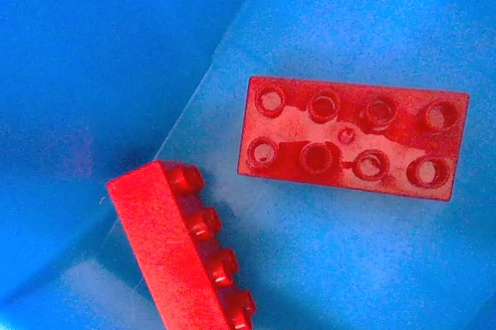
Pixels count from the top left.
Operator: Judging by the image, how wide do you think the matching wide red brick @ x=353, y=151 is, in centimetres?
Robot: 3.1 cm or so.
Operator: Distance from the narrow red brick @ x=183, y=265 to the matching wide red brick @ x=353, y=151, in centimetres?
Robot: It comes to 6.2 cm.
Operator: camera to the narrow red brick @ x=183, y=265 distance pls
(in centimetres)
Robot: Estimated at 11.7 cm.
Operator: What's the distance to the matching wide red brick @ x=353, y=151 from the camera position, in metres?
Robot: Looks like 0.117 m.
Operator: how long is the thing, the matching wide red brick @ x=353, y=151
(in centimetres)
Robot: I'd guess 6.3 cm.
